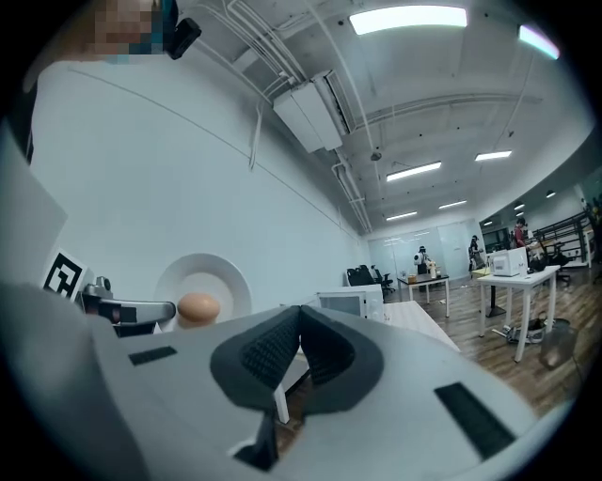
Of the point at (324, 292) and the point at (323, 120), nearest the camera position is the point at (324, 292).
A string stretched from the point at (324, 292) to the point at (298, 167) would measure 5.8 feet.
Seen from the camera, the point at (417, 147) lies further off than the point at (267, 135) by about 3.1 feet.
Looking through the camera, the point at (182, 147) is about 2.0 feet away.
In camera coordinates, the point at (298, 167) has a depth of 6.4 feet.
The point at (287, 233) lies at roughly 4.6 feet from the camera.
